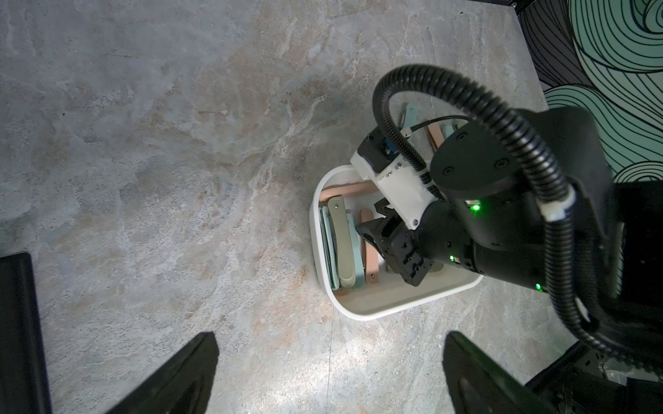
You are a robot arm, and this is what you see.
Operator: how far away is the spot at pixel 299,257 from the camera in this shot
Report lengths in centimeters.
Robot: Approximately 29.8 centimeters
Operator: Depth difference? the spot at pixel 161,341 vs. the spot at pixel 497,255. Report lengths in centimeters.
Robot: Approximately 6.4 centimeters
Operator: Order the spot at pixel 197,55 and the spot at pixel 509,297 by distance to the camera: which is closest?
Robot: The spot at pixel 197,55
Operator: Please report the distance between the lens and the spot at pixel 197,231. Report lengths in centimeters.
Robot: Approximately 26.5 centimeters
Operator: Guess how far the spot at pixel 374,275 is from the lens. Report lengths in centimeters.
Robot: Approximately 31.8 centimeters
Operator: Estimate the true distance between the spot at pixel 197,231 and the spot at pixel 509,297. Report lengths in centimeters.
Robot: Approximately 50.4 centimeters
